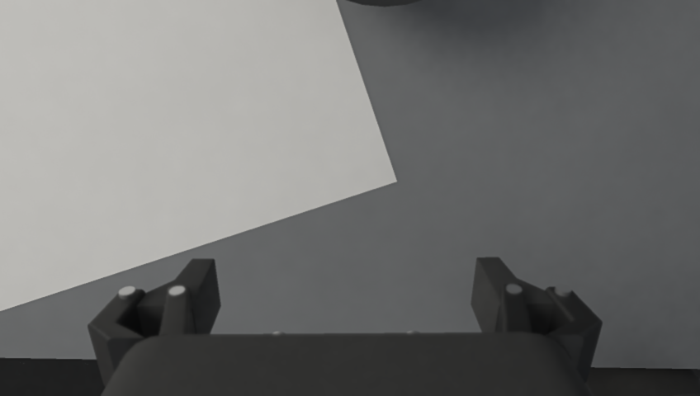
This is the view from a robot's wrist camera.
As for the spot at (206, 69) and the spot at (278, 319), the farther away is the spot at (278, 319).
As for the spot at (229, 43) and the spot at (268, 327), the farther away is the spot at (268, 327).
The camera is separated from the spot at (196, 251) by 0.347 m.
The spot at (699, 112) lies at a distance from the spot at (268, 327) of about 0.339 m.
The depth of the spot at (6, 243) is 0.340 m.
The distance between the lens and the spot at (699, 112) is 0.309 m.
